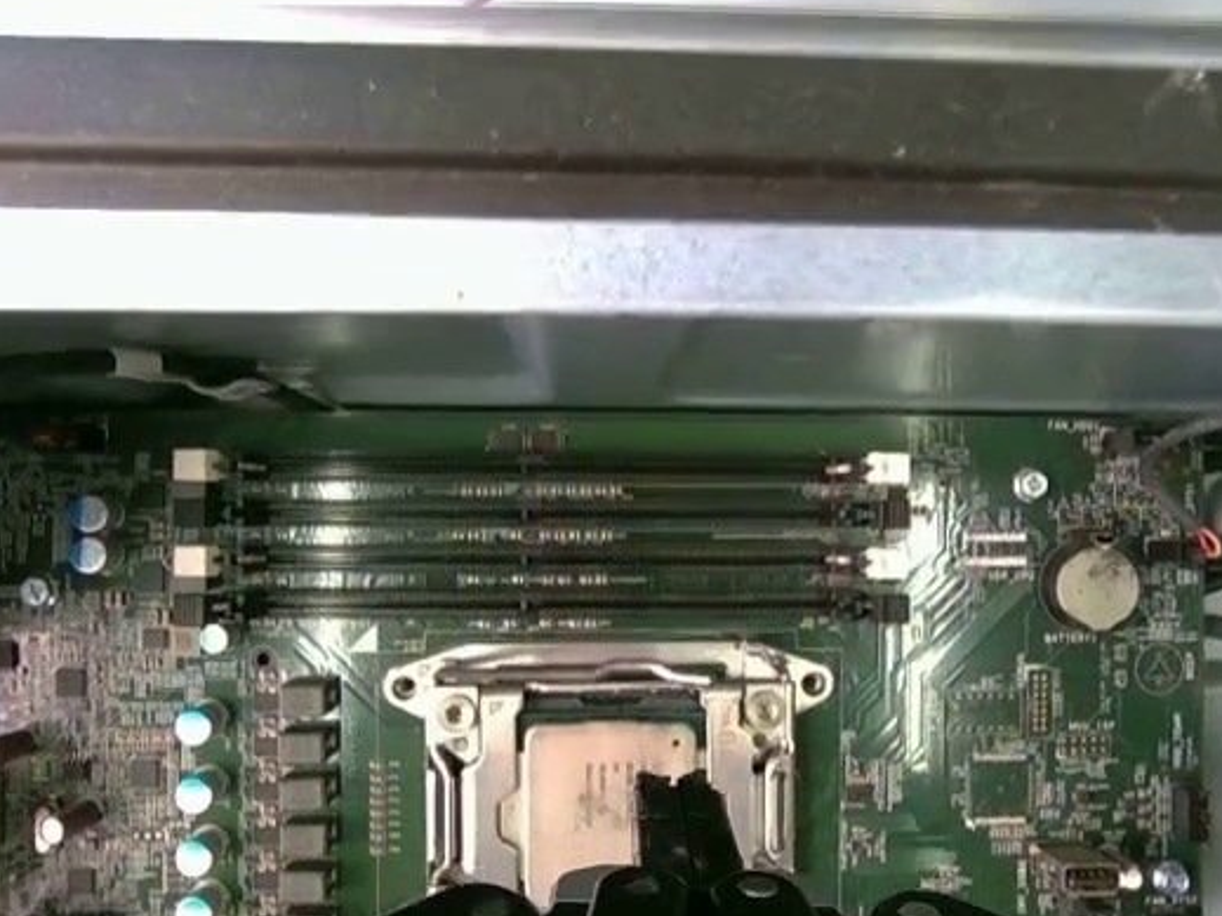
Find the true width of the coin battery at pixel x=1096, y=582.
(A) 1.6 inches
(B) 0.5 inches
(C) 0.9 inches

C

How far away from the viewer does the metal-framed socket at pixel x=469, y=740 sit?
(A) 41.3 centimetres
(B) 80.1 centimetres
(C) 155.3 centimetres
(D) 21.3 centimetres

D

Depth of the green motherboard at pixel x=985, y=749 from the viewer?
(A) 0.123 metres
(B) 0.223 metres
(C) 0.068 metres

B

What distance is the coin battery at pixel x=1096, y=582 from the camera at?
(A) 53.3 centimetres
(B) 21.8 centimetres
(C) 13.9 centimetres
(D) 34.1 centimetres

B

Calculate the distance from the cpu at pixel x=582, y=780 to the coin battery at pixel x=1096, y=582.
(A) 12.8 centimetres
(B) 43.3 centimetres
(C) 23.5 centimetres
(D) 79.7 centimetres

A

